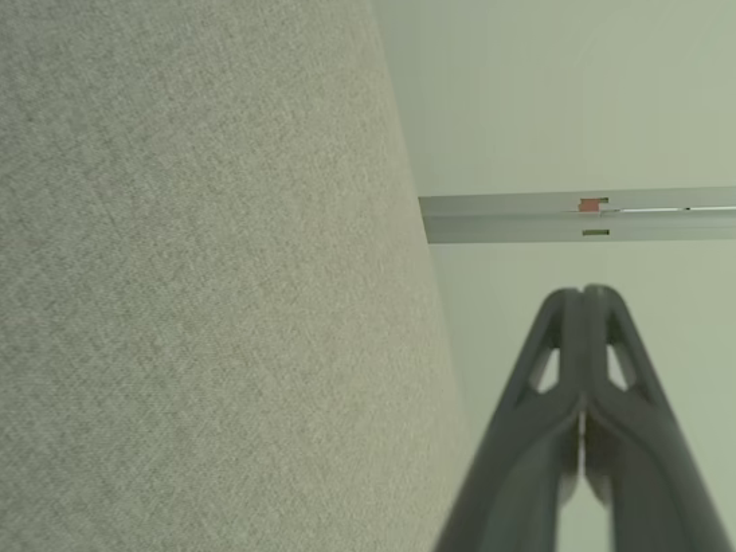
Q: Let me know how far beyond point (104, 34) point (615, 191) sits along the viewing direction.
Options: 113.1 cm | 74.8 cm | 49.5 cm | 171.1 cm
A: 49.5 cm
Q: Range to point (519, 57)?
Options: 111.7 cm | 185.8 cm | 67.1 cm | 40.3 cm
A: 67.1 cm
Q: Check which of point (434, 382) and point (269, 79) is farther from the camera.
Options: point (269, 79) | point (434, 382)
A: point (434, 382)
Q: I need the actual distance from point (104, 34) to point (347, 447), not the on-screen one.
Options: 38.6 cm | 69.6 cm | 21.4 cm
A: 21.4 cm
Q: How far does point (152, 317) lie from the point of view of this shot?
Options: 22.7 cm | 32.2 cm
A: 22.7 cm
Q: What depth does the camera see point (347, 447) at?
Options: 19.4 cm | 34.4 cm | 60.8 cm | 107.6 cm
A: 34.4 cm
